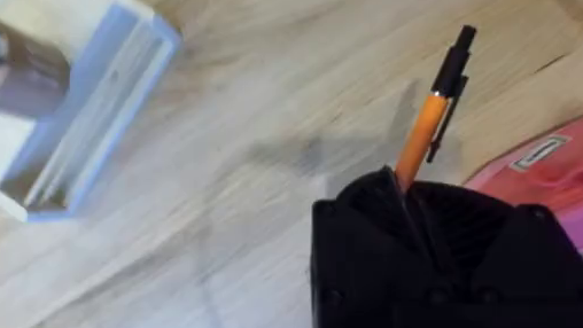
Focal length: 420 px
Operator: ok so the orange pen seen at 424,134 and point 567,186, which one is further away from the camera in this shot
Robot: point 567,186
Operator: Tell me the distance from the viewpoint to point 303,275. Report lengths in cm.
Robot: approx. 33.8 cm
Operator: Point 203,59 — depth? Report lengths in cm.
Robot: approx. 36.6 cm
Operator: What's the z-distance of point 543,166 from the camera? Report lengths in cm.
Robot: approx. 26.2 cm
